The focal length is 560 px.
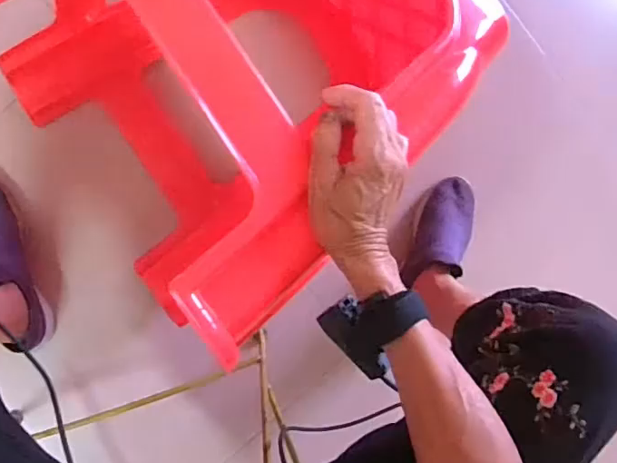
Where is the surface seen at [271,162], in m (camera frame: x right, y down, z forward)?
(-0.026, -0.049, 0.402)

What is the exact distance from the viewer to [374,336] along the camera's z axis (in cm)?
40.8

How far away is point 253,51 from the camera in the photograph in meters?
0.767

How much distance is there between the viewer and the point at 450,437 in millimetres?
355

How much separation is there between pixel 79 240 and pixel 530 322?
56.2cm

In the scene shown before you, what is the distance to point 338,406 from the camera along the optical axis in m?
0.734

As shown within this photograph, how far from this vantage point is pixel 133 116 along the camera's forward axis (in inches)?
27.37

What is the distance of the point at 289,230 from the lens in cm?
41.7

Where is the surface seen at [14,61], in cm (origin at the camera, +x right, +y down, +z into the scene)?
(-36.0, -21.2, 60.2)

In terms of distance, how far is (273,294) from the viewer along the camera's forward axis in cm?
41.9

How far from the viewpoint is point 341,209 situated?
0.399m

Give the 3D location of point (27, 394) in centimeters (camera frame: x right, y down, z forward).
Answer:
(-38.7, 23.8, 69.4)

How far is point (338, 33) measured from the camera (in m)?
0.775

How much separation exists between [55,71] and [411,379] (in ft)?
1.841
